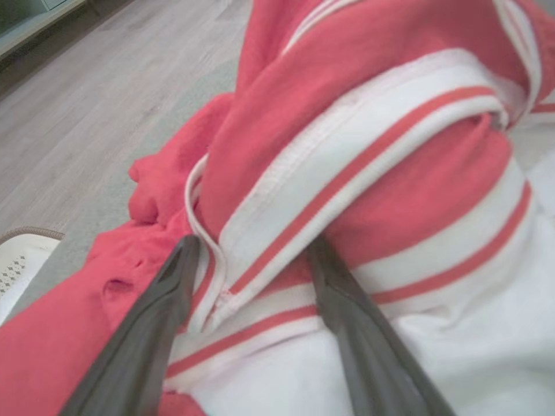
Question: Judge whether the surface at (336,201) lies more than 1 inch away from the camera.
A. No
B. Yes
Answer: B. Yes

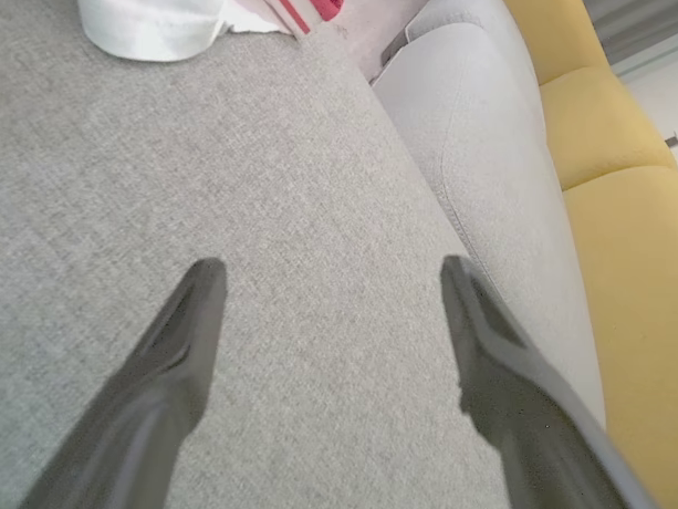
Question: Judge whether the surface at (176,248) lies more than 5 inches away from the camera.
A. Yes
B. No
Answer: A. Yes

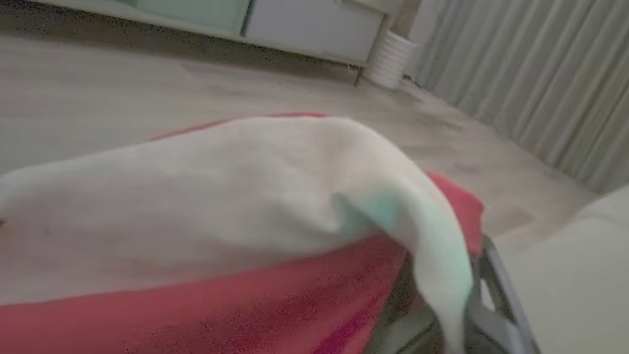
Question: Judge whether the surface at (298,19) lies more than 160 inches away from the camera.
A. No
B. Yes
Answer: A. No

